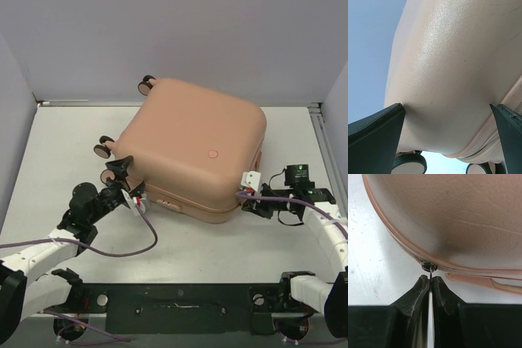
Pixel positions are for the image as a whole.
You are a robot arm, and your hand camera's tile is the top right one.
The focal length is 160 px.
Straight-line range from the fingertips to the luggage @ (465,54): 5.6 centimeters.
